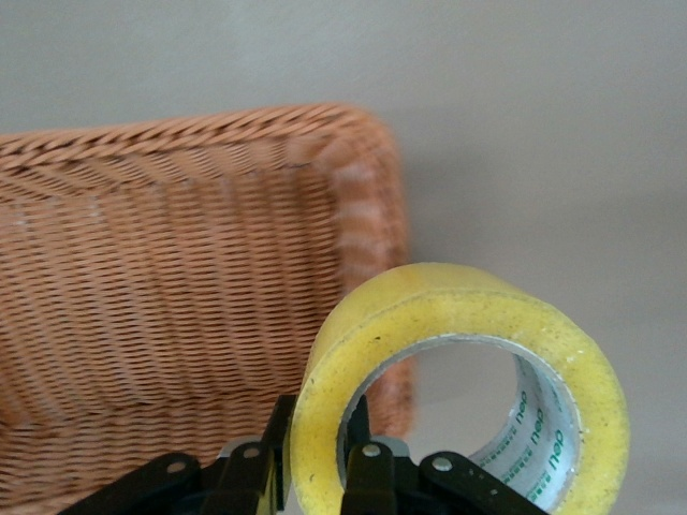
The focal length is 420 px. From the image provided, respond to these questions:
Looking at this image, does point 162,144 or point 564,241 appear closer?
point 162,144

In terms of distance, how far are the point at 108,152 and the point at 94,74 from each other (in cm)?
7.5

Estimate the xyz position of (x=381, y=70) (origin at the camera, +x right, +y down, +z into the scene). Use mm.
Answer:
(22, -123, 264)

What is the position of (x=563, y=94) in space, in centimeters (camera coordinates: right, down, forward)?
(14.9, -11.5, 28.4)

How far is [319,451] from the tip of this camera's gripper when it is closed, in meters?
0.033

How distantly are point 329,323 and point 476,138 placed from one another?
0.195 metres

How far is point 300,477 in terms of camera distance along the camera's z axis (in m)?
0.133

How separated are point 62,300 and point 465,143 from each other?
299 millimetres

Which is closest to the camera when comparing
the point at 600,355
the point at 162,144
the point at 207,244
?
the point at 600,355

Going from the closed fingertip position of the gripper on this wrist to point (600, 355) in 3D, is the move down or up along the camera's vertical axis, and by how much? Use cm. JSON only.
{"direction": "up", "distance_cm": 3.4}

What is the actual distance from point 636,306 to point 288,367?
0.983 feet

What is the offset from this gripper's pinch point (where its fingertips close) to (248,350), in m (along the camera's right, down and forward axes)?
(-0.065, 0.005, 0.152)

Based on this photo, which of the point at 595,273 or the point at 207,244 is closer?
the point at 207,244

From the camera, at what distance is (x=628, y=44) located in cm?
27.8

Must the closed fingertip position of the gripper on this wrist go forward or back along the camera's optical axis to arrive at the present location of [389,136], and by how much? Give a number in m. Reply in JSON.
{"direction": "forward", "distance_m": 0.054}

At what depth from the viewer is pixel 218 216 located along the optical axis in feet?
0.911

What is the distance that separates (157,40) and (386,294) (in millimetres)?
217

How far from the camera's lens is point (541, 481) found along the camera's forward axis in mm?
147

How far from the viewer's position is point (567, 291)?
1.119 ft

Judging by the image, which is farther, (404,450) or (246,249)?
(246,249)

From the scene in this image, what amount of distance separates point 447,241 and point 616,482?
0.647 ft

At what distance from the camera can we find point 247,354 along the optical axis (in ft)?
1.043

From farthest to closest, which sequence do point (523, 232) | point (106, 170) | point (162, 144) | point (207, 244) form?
point (523, 232)
point (207, 244)
point (106, 170)
point (162, 144)

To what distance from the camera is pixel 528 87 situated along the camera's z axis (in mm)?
279

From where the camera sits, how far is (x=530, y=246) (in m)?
0.322

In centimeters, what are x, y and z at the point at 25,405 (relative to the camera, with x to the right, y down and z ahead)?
(-24.2, 10.8, 31.1)

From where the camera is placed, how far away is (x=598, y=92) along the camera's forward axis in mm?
287
